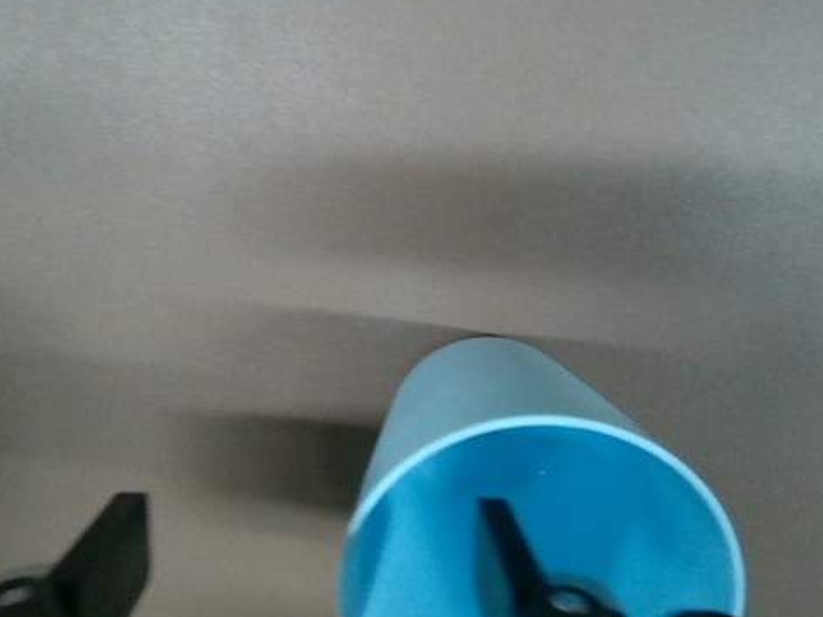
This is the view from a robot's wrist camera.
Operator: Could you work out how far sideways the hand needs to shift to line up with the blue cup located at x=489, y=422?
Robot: Right: 3.5 cm
